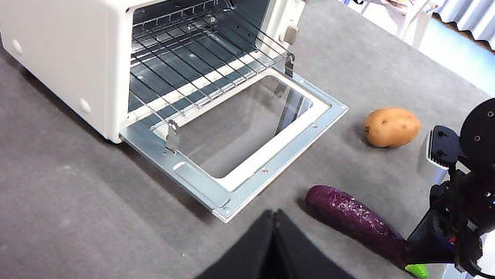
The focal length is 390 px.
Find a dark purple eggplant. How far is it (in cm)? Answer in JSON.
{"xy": [331, 205], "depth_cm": 47.8}
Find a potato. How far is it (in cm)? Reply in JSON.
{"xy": [390, 126], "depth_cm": 59.5}
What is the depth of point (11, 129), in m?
0.451
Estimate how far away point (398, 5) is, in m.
1.898
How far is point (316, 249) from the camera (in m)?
0.100
